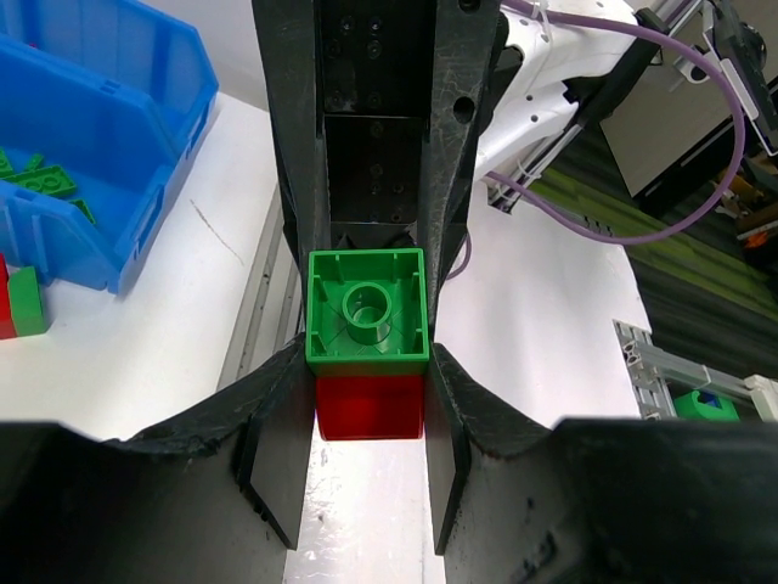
Suppose someone rolled the joined green-red-green lego @ (366, 325) directly at the chunkier green square brick @ (28, 315). Would it head toward the left or right of the photo?
(A) left (B) right
(A)
Suppose the chunkier green square brick @ (28, 315) were placed in the joined green-red-green lego @ (366, 325)'s spot. Would it appear larger in the camera image than it does now?
(A) no (B) yes
(B)
After rotating the picture a whole turn, is the joined green-red-green lego @ (366, 325) on the right or left of the chunkier green square brick @ (28, 315)?
(A) left (B) right
(B)
Would the chunkier green square brick @ (28, 315) need a longer hook than the joined green-red-green lego @ (366, 325) to pull it in to the camera?
(A) yes (B) no
(A)
